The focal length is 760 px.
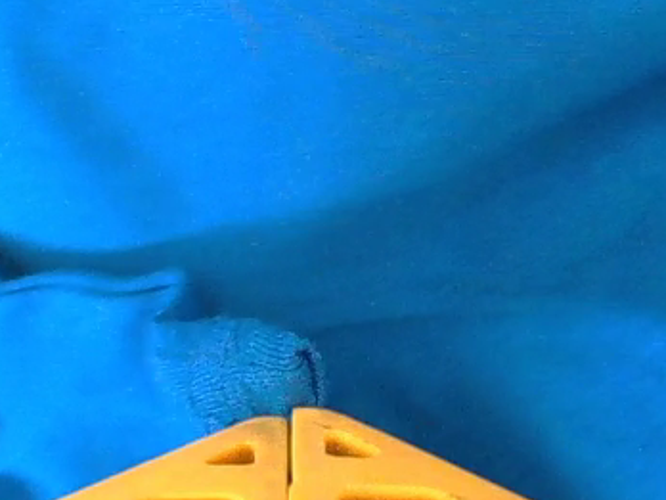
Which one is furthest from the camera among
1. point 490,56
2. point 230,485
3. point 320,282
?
point 320,282

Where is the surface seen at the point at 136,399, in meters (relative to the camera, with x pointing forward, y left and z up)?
(0.134, 0.035, -0.026)

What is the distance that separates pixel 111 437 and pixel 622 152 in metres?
0.099

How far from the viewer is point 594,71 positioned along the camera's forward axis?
10.3cm

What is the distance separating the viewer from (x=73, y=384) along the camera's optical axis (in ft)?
0.455

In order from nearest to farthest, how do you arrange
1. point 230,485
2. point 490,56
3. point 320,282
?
1. point 230,485
2. point 490,56
3. point 320,282

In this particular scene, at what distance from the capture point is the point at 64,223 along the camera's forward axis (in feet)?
0.431

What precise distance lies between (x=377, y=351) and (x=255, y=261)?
25 millimetres

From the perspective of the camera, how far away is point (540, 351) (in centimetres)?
12.1

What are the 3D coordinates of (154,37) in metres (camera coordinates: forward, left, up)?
(0.118, 0.029, 0.034)

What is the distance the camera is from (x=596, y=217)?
11.3 centimetres

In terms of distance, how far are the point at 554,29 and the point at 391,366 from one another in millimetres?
58

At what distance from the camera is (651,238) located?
112 millimetres

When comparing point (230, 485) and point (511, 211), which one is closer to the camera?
point (230, 485)

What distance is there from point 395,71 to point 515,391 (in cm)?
5.3

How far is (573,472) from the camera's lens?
11.9cm

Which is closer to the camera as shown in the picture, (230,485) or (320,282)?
(230,485)

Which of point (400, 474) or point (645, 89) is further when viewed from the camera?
point (645, 89)

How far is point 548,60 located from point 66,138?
3.09 inches

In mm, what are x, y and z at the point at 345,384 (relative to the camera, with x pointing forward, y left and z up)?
(127, -2, -22)

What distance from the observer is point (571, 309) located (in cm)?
11.9

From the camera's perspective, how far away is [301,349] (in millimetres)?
117
